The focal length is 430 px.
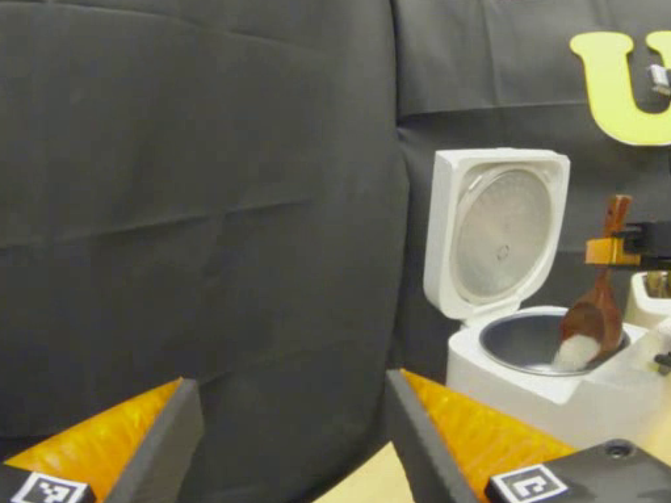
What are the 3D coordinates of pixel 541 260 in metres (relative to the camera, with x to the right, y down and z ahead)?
(0.347, 0.027, 0.646)

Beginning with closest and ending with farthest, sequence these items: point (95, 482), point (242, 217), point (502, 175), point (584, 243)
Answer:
point (95, 482) < point (502, 175) < point (242, 217) < point (584, 243)

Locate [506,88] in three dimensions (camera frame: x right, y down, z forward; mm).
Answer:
(470, -470, 973)

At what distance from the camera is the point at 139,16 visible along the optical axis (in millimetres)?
556

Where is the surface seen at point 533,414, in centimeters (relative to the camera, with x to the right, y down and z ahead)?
(23.9, 22.5, 42.6)

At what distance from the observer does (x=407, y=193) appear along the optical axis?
1.206m

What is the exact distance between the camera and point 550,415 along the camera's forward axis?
15.97 inches

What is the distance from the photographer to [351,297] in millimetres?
1084

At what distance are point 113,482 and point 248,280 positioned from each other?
777mm

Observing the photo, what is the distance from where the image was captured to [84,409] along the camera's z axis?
59.6 cm

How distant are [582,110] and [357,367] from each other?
967 millimetres

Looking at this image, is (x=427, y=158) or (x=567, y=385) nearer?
(x=567, y=385)

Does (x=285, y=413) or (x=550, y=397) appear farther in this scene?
(x=285, y=413)

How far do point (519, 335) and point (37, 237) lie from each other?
758 mm

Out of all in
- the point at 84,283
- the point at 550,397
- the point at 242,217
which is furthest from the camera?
the point at 242,217

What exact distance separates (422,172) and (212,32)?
2.326 ft

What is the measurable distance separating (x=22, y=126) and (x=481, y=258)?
0.707 m

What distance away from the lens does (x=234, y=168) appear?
0.780 meters

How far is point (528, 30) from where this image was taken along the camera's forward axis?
0.904 m

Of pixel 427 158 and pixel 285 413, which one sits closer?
pixel 285 413

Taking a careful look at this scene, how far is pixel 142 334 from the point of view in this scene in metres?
0.674

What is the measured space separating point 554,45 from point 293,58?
69.7 cm

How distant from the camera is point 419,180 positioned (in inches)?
45.56
